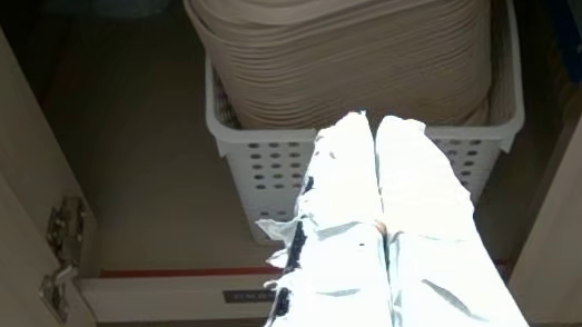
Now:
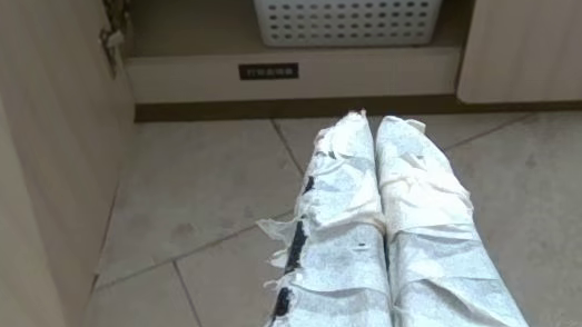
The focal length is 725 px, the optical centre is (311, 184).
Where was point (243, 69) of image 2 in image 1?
[228, 294]
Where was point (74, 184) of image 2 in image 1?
out of view
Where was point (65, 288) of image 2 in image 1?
out of view
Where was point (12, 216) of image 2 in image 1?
out of view
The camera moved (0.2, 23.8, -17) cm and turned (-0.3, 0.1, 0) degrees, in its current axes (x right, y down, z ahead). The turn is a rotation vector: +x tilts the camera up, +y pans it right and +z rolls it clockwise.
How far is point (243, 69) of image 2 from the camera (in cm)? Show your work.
Match in image 1: (228, 294)
Lens distortion: small
Corrected for the turn = (228, 294) rotated by (0.3, -0.1, 0) degrees = (227, 290)
Disparity in y = 290 - 69 = 221 px
Pixels from centre = 290 - 184 = 106 px
Depth = (focal length * move down - pixels from centre * move ahead) / disparity = (725 * 23.8 - 106 * (-17)) / 221 = (17255 - (-1802)) / 221 = 19057 / 221 = 86.2 cm
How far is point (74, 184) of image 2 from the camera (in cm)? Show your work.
Match in image 1: out of view, so can't triangulate
Estimated depth ~ 71.3 cm
